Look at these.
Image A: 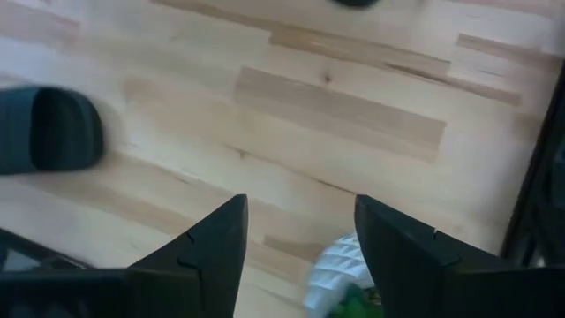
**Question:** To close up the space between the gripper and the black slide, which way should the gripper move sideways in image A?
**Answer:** Left.

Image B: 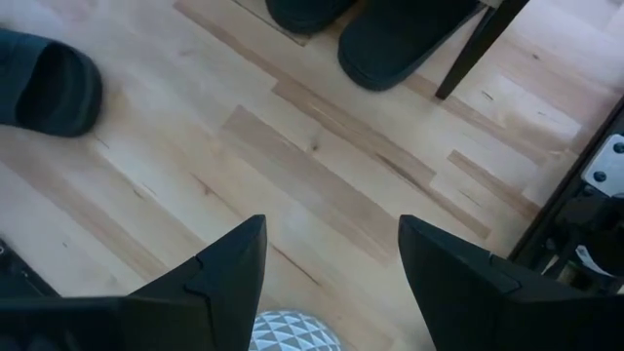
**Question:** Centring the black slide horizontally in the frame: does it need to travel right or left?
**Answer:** Right.

